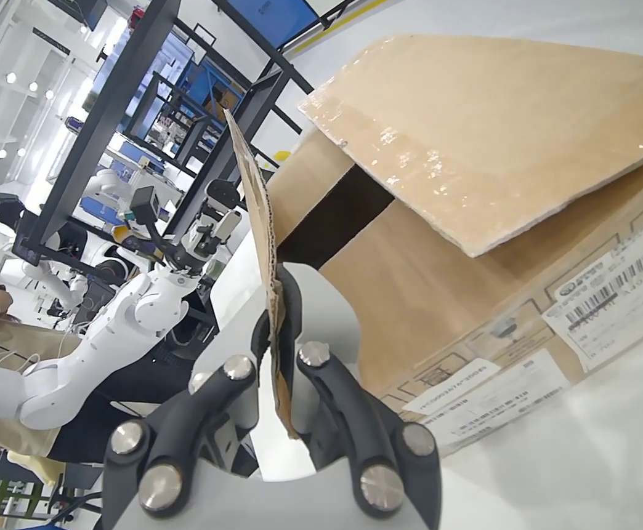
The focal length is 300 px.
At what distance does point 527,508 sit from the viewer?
8.33 inches

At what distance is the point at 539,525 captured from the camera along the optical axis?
0.202 metres

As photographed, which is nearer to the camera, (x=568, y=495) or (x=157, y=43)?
(x=568, y=495)

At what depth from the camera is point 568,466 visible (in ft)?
0.680

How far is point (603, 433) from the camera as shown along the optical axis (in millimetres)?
203

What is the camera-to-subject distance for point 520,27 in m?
1.342

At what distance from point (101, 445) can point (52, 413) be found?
33.3 centimetres

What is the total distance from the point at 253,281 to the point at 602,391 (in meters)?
0.536

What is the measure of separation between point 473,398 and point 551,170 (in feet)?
0.459

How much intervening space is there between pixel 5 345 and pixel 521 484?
1.118 m

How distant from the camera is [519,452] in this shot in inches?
9.05

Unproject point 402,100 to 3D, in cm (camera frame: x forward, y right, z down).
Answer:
(23.6, 6.3, -12.6)

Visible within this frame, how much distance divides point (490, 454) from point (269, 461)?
0.260m

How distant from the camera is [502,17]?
144.4cm

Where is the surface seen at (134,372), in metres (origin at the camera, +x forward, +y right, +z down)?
(0.812, -0.548, 0.322)

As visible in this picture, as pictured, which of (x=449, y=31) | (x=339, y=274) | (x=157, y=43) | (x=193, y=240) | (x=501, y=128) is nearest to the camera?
(x=501, y=128)

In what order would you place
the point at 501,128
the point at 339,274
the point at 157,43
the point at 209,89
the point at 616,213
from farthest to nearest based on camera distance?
the point at 209,89 > the point at 157,43 > the point at 339,274 > the point at 501,128 > the point at 616,213

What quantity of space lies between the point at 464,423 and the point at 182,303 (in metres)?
0.457

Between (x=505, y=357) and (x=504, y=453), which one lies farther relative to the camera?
(x=504, y=453)

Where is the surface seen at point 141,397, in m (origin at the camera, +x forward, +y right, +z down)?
(0.817, -0.531, 0.400)

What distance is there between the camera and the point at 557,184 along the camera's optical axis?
0.437 feet

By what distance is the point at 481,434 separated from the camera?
244mm

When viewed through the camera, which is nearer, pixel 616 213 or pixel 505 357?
pixel 616 213
